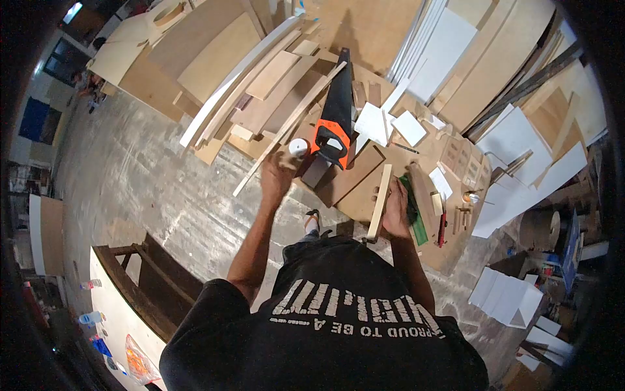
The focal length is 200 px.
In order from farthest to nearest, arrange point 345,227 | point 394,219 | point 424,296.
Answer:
point 345,227
point 394,219
point 424,296

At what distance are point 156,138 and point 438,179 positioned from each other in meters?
2.384

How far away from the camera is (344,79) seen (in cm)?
64.5

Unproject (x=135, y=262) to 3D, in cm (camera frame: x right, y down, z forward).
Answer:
(-185.7, 76.6, 142.3)

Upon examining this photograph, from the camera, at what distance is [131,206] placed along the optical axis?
1.623m

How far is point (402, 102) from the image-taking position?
66.8 cm

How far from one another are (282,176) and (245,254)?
20.9cm

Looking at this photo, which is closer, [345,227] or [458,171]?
[458,171]

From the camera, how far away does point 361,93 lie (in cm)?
65.1

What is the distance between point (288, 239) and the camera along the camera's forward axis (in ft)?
4.741

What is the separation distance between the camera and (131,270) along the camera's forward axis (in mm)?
1383

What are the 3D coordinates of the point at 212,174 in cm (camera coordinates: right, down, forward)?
(-82.8, -13.5, 155.9)

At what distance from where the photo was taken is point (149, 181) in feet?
5.282

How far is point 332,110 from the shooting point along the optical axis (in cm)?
62.4

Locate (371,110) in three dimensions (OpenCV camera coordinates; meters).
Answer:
(0.215, -0.279, 0.640)

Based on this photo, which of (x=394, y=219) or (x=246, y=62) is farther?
(x=246, y=62)

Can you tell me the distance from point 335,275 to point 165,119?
2.242 metres

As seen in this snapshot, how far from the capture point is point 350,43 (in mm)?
1002

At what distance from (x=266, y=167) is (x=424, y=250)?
23.85 inches

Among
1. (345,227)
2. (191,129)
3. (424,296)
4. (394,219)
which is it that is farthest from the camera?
(345,227)

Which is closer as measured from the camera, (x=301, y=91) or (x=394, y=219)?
(x=394, y=219)

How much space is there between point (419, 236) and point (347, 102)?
1.741 ft

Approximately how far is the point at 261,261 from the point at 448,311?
189.9cm
